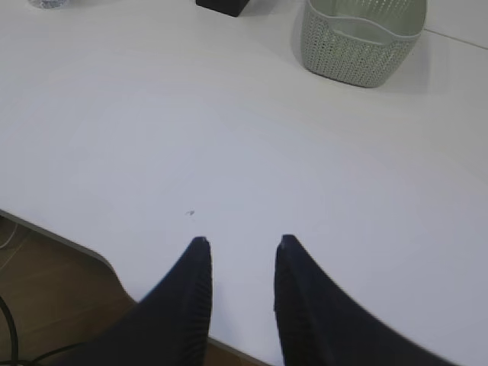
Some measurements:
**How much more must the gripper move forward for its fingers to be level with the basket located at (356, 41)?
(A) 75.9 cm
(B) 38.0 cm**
B

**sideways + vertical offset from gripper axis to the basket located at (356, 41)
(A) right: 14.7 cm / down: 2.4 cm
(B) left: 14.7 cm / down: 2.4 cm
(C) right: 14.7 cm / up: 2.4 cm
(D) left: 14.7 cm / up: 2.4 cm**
C

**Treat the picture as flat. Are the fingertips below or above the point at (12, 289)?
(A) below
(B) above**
B

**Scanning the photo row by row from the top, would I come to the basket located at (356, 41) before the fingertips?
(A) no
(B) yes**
B

